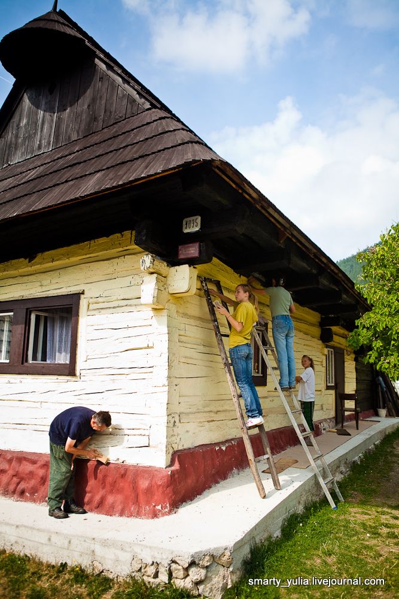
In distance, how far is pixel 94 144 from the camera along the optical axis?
533 centimetres

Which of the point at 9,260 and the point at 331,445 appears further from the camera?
the point at 331,445

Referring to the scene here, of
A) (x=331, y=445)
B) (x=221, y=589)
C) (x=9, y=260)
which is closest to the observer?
(x=221, y=589)

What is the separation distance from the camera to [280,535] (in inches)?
163

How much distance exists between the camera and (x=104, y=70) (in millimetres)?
6086

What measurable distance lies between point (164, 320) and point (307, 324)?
5.59 meters

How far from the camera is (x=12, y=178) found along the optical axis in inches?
243

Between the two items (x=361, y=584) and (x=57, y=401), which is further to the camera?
(x=57, y=401)

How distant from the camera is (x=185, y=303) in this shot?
4.80 m

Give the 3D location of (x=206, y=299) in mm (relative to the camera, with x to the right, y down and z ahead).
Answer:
(84, 4, 5199)

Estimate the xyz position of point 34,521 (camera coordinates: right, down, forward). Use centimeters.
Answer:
(-161, 216, 399)

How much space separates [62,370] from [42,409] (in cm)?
58

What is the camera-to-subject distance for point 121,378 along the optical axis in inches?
179

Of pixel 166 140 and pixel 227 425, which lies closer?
pixel 166 140

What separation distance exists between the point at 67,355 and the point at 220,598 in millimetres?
3226

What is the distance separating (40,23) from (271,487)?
759 cm

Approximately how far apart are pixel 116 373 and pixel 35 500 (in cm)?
172

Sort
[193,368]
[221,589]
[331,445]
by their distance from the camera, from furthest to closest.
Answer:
[331,445] > [193,368] > [221,589]

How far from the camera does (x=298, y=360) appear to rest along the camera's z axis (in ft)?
27.5

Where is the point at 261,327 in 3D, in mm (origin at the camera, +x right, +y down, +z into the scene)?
(874, 395, 5805)

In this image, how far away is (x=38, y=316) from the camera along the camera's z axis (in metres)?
5.64

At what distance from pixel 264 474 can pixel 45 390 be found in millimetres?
2981

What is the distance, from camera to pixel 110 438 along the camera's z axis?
14.5ft
